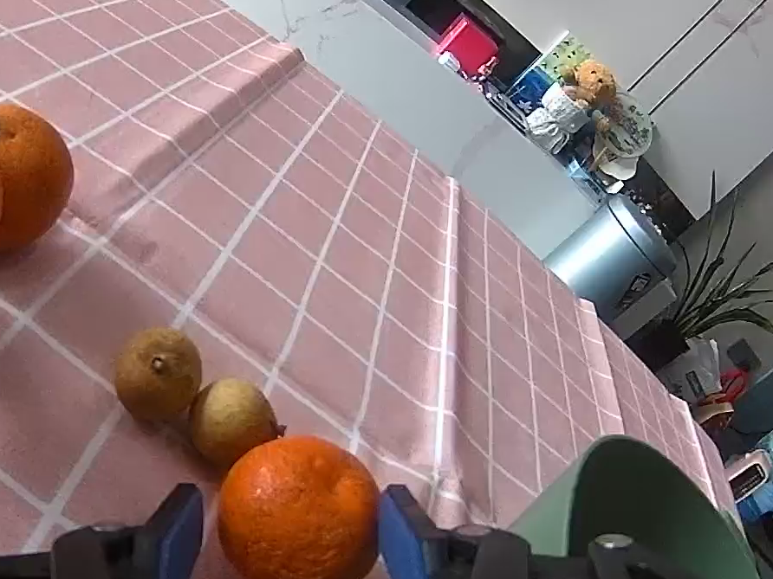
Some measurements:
(1) Answer down or up: on screen, which way is the orange at (296,511) from the yellow fruit at (157,377)?
Solution: Down
(2) To reach the orange at (296,511), which way would the yellow fruit at (157,377) need to slide across the image, right or left?
Solution: Right
(3) Quick check: is the yellow fruit at (157,377) less than 6 centimeters wide? Write 1 for yes and 0 for no.
Solution: 1
